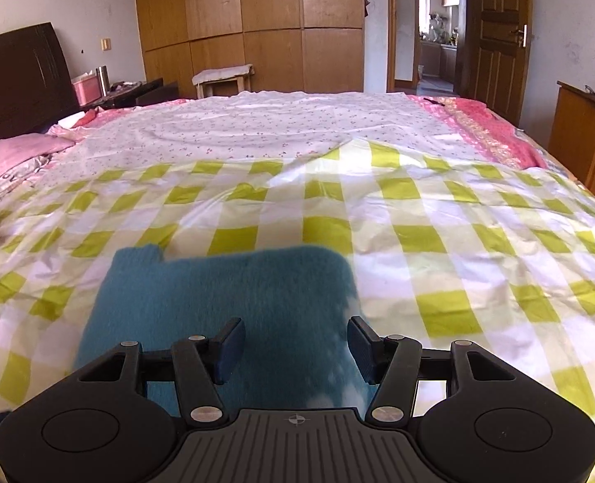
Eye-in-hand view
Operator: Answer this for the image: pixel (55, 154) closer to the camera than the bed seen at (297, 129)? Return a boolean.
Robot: False
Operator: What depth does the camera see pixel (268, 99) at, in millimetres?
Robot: Roughly 1007 millimetres.
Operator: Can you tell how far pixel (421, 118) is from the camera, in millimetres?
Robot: Roughly 761 millimetres.
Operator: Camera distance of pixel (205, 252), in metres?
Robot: Roughly 0.342 metres.
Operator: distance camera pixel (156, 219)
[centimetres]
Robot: Roughly 39.5 centimetres.
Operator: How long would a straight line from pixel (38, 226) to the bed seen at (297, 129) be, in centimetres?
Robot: Roughly 59.2 centimetres.
